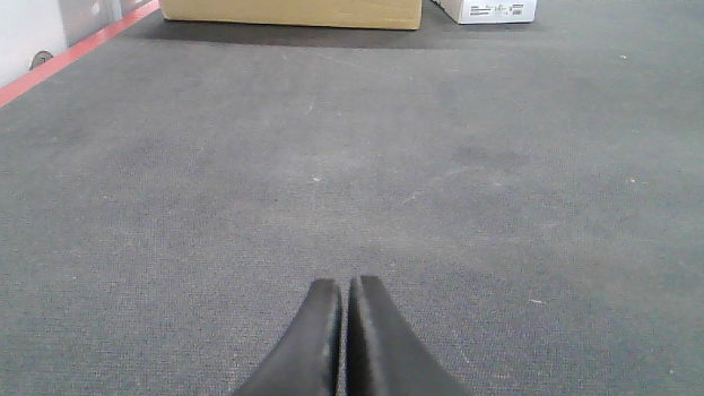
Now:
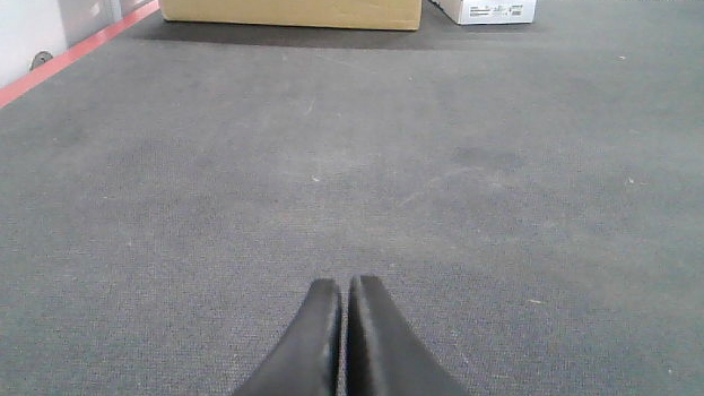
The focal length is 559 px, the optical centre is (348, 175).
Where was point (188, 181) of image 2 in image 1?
[188, 181]
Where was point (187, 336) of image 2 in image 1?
[186, 336]
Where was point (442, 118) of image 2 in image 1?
[443, 117]
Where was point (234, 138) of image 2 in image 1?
[234, 138]
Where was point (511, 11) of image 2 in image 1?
[511, 11]
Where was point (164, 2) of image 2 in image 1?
[164, 2]
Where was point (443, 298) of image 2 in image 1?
[444, 297]
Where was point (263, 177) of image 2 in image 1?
[264, 176]
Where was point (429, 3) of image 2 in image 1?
[430, 3]
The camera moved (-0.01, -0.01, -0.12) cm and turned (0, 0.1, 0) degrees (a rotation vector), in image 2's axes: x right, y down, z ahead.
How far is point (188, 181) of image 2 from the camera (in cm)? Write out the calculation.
Match in image 1: (188, 181)
Lens distortion: small
With the camera's turn undone = (188, 181) rotated by (0, -0.1, 0) degrees = (187, 181)
Parallax in x = 187 − 188 = -1 px, too small to triangulate
Estimated depth ≈ 48.8 cm
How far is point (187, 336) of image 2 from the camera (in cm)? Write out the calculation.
Match in image 1: (186, 336)
Lens distortion: small
With the camera's turn undone = (186, 336) rotated by (0, -0.1, 0) degrees = (185, 336)
Parallax in x = 185 − 187 = -2 px, too small to triangulate
Estimated depth ≈ 32.5 cm
